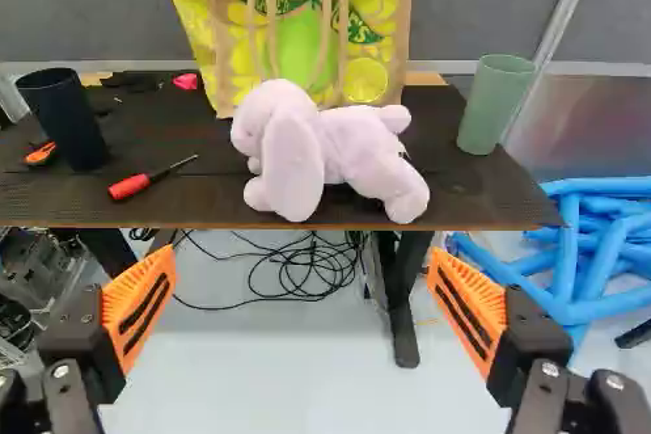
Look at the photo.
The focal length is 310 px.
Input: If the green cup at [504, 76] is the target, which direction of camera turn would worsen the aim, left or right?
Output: Left
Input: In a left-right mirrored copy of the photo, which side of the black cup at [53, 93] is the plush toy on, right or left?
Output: Left
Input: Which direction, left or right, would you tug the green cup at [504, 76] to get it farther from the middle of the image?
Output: Right
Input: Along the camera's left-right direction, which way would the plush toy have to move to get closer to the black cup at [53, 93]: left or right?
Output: Left
